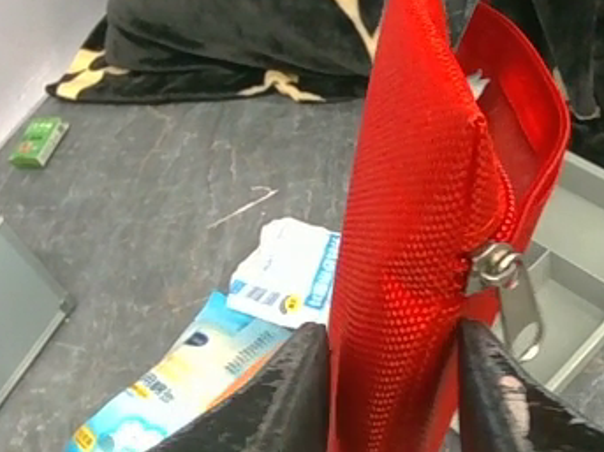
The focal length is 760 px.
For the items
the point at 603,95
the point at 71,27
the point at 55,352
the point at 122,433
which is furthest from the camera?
the point at 71,27

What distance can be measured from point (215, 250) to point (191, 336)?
94mm

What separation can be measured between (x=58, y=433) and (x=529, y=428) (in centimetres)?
55.5

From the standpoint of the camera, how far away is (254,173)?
71.8cm

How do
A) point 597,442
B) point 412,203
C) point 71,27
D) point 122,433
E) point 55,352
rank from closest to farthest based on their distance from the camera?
point 597,442 → point 412,203 → point 122,433 → point 55,352 → point 71,27

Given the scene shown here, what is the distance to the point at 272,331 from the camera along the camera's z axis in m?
0.580

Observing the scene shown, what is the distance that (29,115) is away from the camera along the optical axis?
0.879 m

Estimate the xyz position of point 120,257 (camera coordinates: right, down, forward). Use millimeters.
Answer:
(-155, 28, 691)

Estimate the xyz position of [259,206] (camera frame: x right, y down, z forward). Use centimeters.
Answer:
(-3.5, -1.7, 68.8)

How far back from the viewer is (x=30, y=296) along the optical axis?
62.3cm

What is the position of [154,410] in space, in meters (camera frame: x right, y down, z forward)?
(-0.101, 0.129, 0.546)

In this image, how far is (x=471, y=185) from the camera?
11.8 cm

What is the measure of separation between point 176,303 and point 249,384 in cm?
53.8

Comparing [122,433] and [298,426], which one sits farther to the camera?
[122,433]

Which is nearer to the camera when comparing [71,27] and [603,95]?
[603,95]

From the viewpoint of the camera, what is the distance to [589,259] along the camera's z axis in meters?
0.556

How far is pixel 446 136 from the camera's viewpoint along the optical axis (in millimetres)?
118

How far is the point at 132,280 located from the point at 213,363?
0.459 feet

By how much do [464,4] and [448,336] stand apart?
0.101 meters

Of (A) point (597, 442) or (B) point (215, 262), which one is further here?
(B) point (215, 262)

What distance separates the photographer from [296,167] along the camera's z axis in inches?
27.89

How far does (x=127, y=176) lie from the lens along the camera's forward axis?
0.762 m

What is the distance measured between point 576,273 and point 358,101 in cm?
30.5
